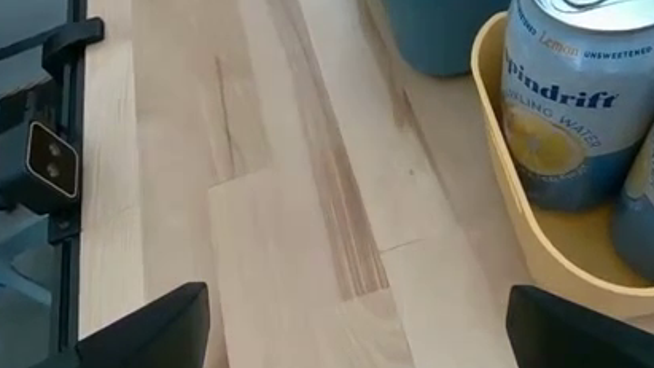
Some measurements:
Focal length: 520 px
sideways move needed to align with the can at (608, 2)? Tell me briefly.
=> The TCP must translate sideways to align with the can at (608, 2), by 9.0 centimetres right.
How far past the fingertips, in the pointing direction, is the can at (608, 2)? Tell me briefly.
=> The gripper's remaining advance to be level with the can at (608, 2) is 9.1 centimetres.
